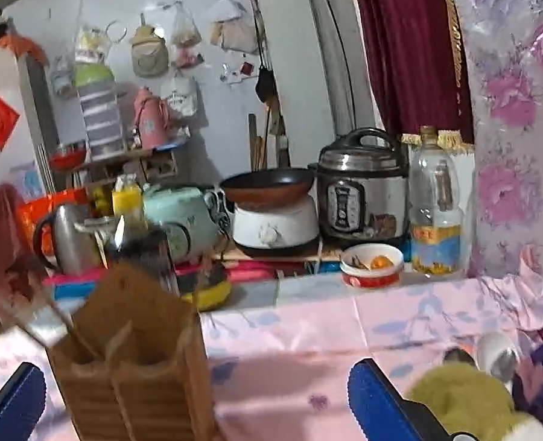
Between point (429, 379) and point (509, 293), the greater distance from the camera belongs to point (509, 293).
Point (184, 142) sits 219 centimeters from the camera.
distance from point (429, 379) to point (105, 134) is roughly 217 centimeters
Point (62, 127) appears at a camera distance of 234 centimeters.
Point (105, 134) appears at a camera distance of 203 centimeters.
